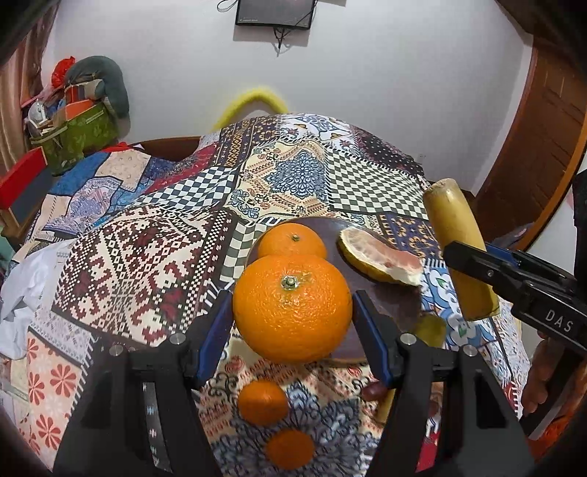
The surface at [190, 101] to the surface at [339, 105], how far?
92.3 centimeters.
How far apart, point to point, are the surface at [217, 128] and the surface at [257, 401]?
144.4 centimeters.
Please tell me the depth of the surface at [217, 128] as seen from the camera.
124.2 centimeters.
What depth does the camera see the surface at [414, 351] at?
6.6 centimeters.
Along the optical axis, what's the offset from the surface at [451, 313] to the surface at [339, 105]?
100.3 centimeters.
